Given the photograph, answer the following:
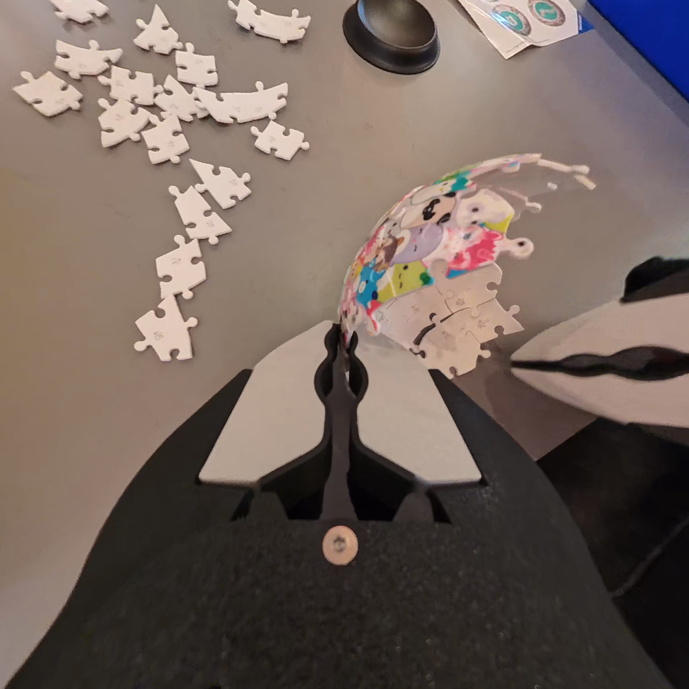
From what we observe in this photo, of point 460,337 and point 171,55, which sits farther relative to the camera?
point 171,55

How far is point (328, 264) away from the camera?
19.7cm

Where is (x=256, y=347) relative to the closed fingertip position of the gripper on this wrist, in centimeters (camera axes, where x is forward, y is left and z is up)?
(3.2, 5.2, -1.1)

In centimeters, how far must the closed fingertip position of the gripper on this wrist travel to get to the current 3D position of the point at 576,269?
21.4

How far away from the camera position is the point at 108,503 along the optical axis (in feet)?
0.470

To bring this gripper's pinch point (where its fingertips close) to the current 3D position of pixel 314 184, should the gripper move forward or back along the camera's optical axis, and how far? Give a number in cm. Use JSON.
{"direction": "forward", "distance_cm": 6.8}

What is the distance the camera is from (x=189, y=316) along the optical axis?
0.173 meters

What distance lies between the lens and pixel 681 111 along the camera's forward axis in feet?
1.028

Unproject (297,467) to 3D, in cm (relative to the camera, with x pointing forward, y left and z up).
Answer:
(6.6, 1.1, -2.8)

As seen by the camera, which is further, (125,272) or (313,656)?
(125,272)

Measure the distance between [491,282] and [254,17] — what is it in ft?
0.939

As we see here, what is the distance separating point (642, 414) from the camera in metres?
0.139

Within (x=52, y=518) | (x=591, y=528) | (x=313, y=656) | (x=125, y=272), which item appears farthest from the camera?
(x=591, y=528)

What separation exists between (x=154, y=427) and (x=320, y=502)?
0.098 m

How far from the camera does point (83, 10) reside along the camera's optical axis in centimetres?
20.9

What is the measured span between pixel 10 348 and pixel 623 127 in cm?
52.4

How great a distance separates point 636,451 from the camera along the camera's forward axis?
24.4 centimetres

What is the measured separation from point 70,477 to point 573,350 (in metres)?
0.264

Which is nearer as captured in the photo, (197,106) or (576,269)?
(197,106)

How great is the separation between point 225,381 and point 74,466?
0.081 metres

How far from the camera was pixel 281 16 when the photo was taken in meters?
0.241

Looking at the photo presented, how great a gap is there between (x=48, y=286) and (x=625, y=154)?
47.8 cm

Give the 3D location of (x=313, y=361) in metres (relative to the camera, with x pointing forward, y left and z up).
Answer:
(0.098, 0.011, -0.006)

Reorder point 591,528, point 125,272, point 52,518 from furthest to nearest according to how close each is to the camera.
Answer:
point 591,528 > point 125,272 > point 52,518

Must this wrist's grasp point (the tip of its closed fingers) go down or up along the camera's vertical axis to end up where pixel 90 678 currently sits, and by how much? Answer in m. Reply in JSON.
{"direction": "down", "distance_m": 0.052}

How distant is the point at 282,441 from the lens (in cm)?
7.1

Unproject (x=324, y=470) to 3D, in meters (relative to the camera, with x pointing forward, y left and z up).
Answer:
(0.074, 0.005, -0.032)
